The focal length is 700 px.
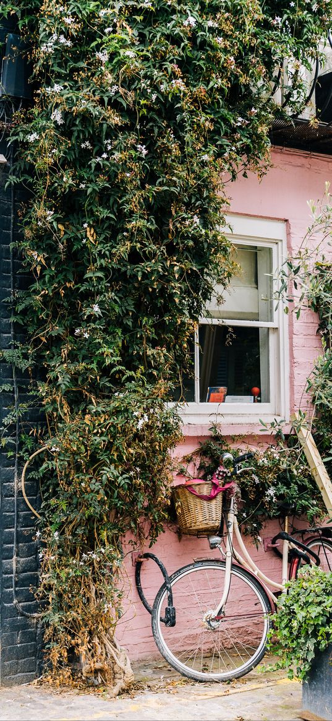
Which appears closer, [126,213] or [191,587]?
[126,213]

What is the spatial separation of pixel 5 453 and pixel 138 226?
181 cm

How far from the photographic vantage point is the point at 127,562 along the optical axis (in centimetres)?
538

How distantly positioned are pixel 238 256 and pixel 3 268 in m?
2.33

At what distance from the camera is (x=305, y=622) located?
4.22 meters

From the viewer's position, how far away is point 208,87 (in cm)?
492

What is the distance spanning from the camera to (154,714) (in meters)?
4.37

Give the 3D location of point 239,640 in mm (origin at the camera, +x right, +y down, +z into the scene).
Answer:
(610, 2318, 5832)

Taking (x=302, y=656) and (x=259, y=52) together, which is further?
(x=259, y=52)

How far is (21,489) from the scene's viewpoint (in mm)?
4902

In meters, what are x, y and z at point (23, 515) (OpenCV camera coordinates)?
(-1.00, 1.08, 4.92)

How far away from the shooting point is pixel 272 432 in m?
6.20

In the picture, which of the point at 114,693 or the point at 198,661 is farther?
the point at 198,661

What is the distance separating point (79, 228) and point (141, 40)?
55.5 inches

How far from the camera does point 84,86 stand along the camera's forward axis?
15.1 feet

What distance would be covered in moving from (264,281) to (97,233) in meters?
2.19

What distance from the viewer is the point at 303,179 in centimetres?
660

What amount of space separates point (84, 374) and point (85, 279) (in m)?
0.68

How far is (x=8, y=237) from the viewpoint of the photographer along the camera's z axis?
4977mm

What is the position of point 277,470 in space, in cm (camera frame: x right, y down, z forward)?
(93, 92, 586)

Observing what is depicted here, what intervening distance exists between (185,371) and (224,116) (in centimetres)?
191
